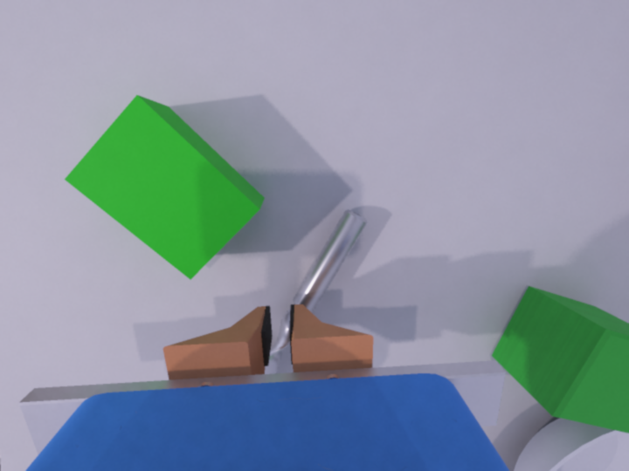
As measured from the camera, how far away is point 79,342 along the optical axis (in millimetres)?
145

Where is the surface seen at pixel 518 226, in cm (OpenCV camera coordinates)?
(9.8, -0.4, 15.0)

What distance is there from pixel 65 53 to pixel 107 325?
0.113 metres

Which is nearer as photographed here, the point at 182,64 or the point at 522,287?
the point at 182,64

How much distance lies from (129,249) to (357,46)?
0.417ft

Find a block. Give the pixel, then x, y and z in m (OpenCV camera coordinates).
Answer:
(166, 185), at (-0.049, -0.017, 0.104)

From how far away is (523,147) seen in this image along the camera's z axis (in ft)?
0.457

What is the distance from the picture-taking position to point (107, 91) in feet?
0.389

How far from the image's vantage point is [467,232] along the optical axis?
148 millimetres

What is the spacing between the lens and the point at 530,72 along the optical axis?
0.430 feet

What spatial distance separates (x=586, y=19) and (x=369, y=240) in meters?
0.126

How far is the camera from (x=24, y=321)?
5.50 inches

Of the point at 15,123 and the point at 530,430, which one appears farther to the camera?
the point at 530,430

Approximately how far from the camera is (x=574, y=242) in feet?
0.508

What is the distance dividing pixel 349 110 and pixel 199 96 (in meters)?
0.060

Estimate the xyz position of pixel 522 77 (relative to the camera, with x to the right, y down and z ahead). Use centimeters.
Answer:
(8.8, -6.7, 13.1)

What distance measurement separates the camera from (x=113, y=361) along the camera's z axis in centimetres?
14.9

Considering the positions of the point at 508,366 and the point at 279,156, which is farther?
the point at 508,366
